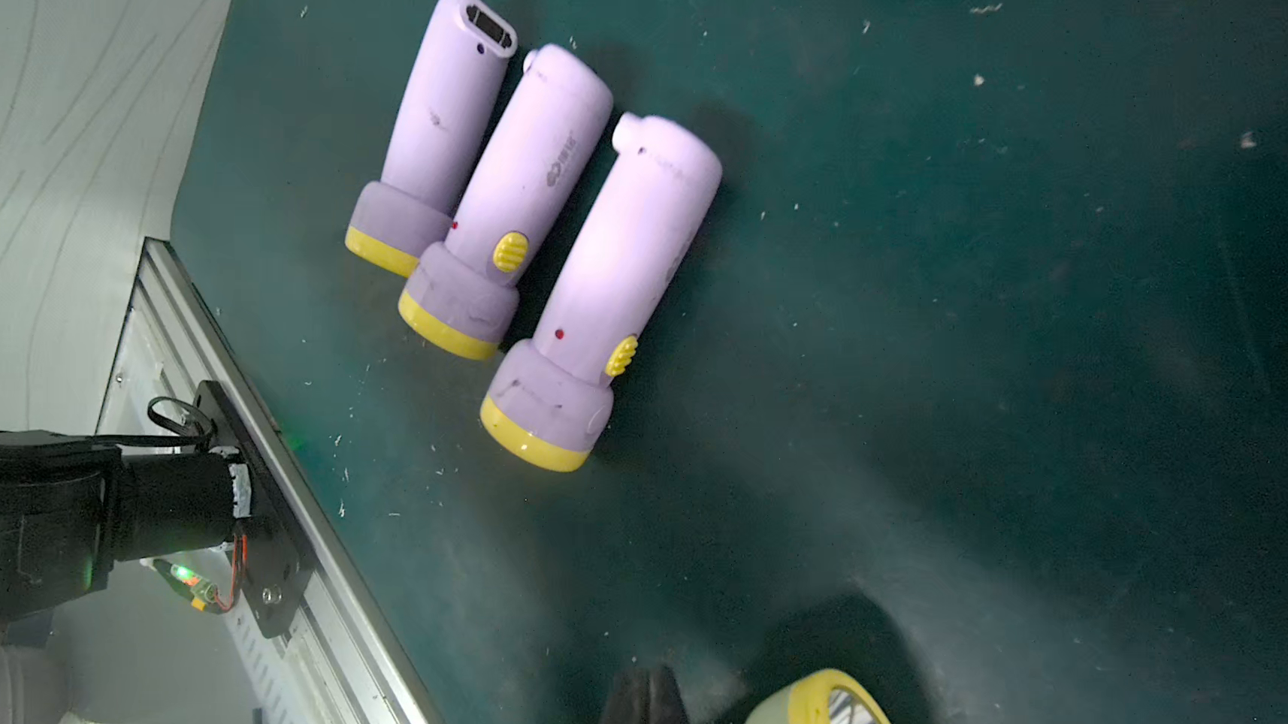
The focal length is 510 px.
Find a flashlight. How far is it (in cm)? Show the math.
Position in the image: (457, 300)
Opposite edges: (469, 181), (552, 223)
Span in pixels = √((552 − 469)² + (223 − 181)²) = 93 px
True span ≈ 3.7 cm
Distance from the camera = focal length × true span / span in pixels = 510 × 3.7 / 93 = 20.3 cm
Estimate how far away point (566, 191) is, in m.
0.218
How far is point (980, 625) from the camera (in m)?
0.147
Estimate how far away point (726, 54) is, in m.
0.197
